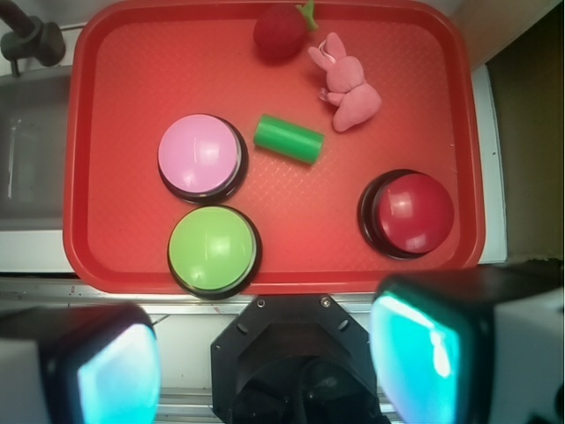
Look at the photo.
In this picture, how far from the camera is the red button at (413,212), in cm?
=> The red button at (413,212) is at a depth of 24 centimeters.
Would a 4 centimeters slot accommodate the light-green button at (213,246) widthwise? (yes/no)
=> No.
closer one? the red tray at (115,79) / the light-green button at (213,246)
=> Comparing the red tray at (115,79) and the light-green button at (213,246), the smaller distance from the camera belongs to the light-green button.
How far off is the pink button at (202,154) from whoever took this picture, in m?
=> From where the picture was taken, the pink button at (202,154) is about 0.25 meters away.
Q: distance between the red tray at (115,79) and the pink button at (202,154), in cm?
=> The straight-line distance between the red tray at (115,79) and the pink button at (202,154) is 14 centimeters.
